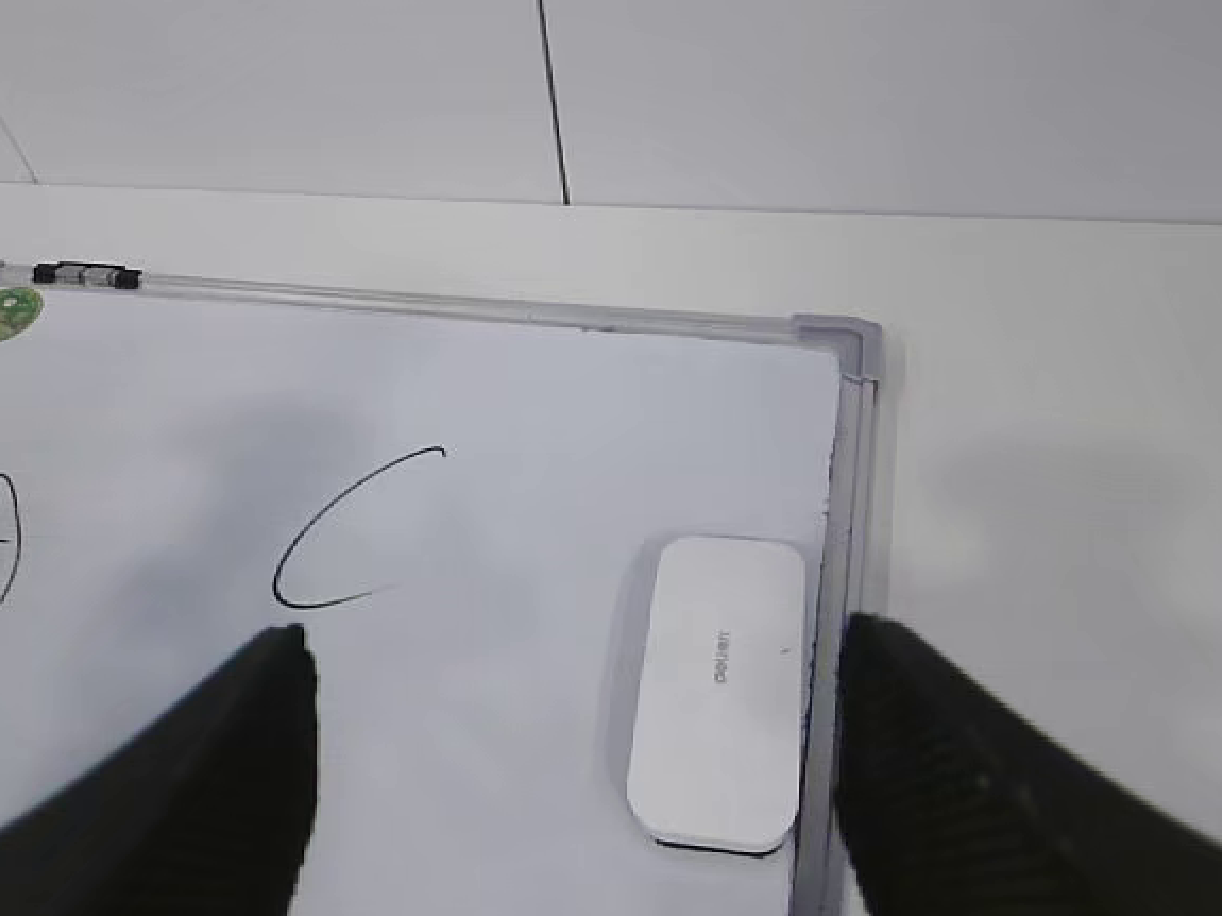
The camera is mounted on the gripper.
**Question:** Determine whether the eraser near 723,689 is wider than 10 centimetres. Answer yes or no.
**Answer:** No

**Question:** Could you estimate how far the eraser near 723,689 is from the camera?
**Answer:** About 41.4 centimetres

